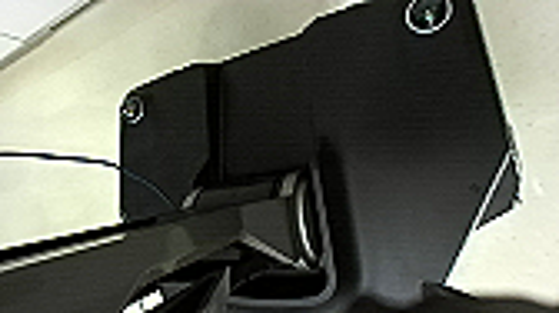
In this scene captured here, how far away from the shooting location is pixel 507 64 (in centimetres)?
56.9

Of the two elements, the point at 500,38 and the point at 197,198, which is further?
the point at 500,38

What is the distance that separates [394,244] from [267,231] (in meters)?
0.17

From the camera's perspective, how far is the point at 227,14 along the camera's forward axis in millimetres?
850

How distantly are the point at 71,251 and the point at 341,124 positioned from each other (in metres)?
0.34

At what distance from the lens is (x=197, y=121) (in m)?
0.54

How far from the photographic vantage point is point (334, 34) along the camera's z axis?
44.0 cm

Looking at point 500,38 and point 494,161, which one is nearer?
point 494,161

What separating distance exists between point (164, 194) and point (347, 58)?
394 millimetres

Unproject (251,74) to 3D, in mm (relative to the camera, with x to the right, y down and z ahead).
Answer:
(-51, -151, 556)

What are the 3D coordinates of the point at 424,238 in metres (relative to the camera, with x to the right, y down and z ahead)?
(0.179, 0.101, 0.370)

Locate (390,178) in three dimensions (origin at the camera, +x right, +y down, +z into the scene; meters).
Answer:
(0.146, 0.028, 0.390)

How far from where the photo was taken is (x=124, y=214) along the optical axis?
1.984ft

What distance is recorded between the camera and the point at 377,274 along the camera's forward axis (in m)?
0.38

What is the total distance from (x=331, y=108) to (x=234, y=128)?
195 mm

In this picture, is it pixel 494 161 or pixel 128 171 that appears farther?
pixel 128 171

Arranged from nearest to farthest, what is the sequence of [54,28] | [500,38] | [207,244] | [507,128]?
[207,244] < [507,128] < [500,38] < [54,28]

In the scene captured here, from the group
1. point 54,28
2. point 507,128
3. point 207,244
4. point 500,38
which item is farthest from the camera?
point 54,28

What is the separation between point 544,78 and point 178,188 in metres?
0.69

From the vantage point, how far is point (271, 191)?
1.174 feet

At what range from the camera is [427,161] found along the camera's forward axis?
379mm

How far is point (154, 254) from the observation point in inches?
7.67

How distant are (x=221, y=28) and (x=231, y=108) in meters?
0.41
